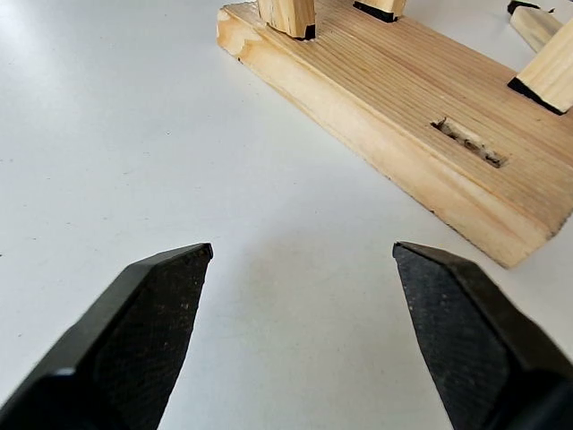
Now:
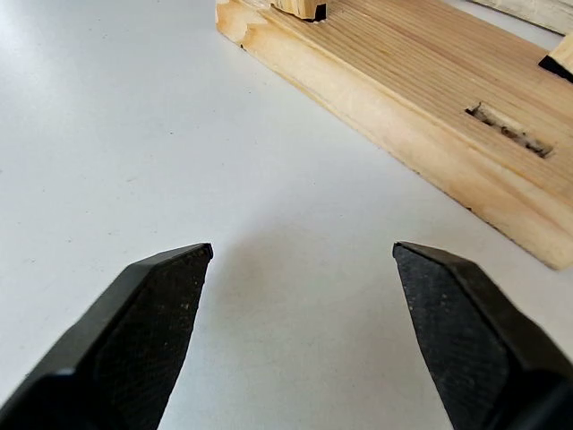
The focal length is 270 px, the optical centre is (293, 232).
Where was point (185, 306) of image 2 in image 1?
on the gripper
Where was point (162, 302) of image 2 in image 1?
on the gripper
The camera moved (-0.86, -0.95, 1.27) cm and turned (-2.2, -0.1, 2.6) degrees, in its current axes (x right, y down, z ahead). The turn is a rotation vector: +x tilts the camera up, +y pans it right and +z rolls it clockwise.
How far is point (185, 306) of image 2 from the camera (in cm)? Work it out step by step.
Same point in image 1: it moves with the camera, so can't triangulate
Depth: about 8.0 cm
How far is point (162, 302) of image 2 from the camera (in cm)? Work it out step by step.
Same point in image 1: it moves with the camera, so can't triangulate
Depth: about 7.0 cm
